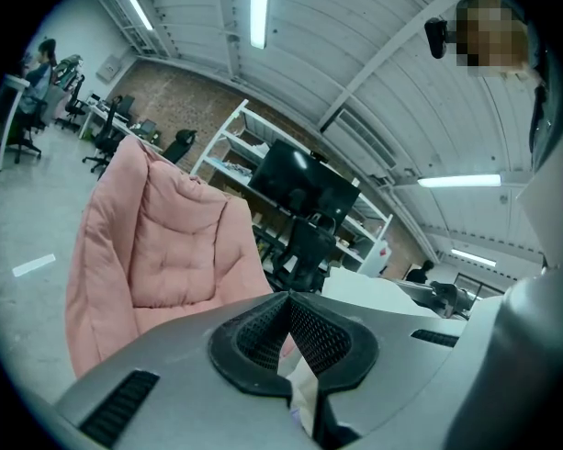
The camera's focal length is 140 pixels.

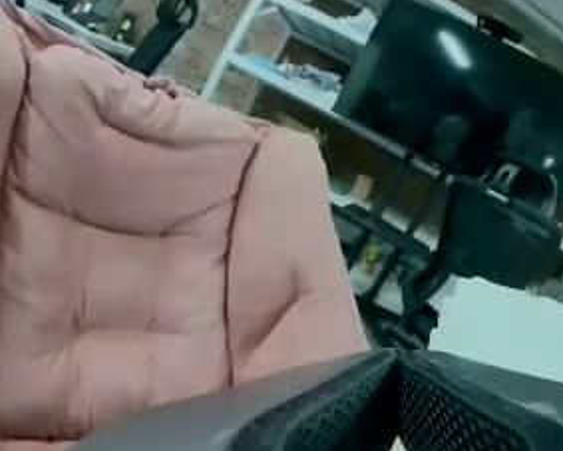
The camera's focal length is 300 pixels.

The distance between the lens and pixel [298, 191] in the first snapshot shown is 1.65 metres.
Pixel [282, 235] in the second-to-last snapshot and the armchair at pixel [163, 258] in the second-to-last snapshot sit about 1.72 metres from each other.
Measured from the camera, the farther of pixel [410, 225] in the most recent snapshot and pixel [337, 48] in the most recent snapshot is pixel [337, 48] in the most recent snapshot.
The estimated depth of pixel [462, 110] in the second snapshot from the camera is 1.18 metres.
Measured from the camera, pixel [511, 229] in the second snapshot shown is 0.85 metres away.
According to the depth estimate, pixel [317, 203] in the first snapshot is 1.64 metres from the camera.
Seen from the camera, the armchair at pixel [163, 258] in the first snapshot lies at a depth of 0.42 metres.
